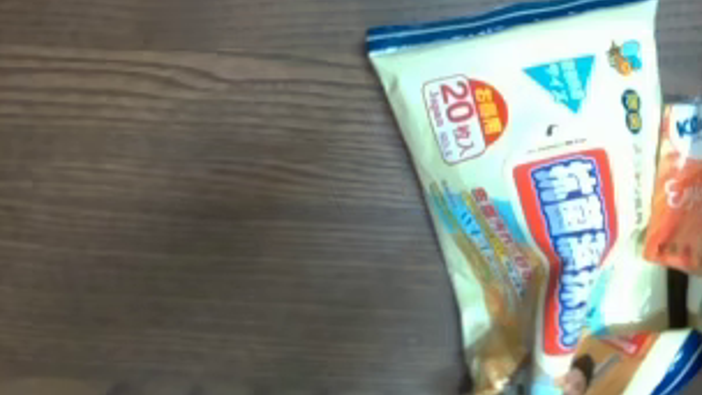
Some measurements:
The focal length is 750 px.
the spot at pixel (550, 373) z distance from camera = 32.8 cm
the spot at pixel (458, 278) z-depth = 35.9 cm
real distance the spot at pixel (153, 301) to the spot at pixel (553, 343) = 19.1 cm
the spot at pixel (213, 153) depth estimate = 36.7 cm
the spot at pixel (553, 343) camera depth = 33.0 cm
